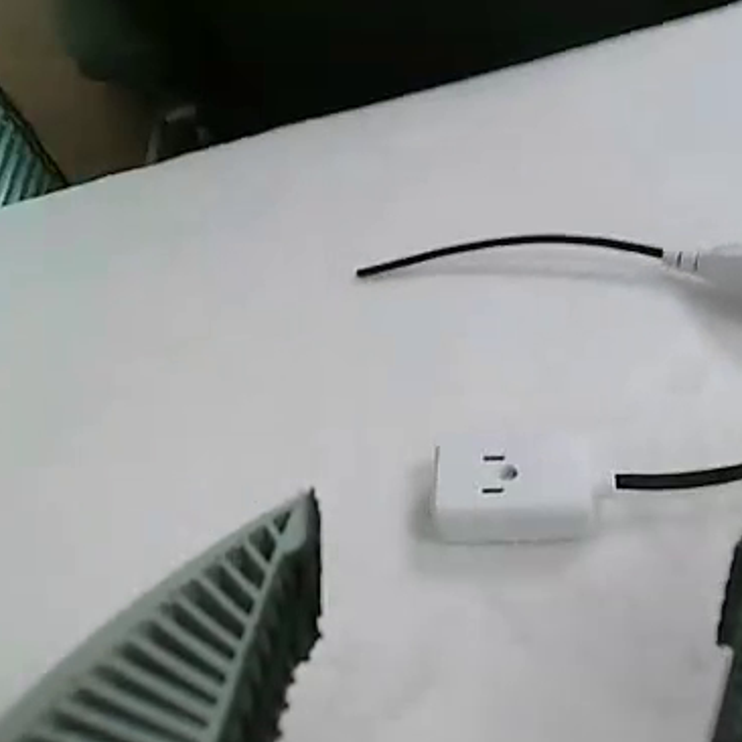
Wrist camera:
Operator: Any idea how wide the plug at (x=503, y=489) is? Reply in plain English.
Robot: Just about 3.2 cm.
Operator: Okay, and how long is the plug at (x=503, y=489)? Reply in plain English.
Robot: Probably 5.5 cm.
Operator: In this picture, how far from the camera is the plug at (x=503, y=489)? Reply in plain English.
Robot: The camera is 28.2 cm from the plug at (x=503, y=489).
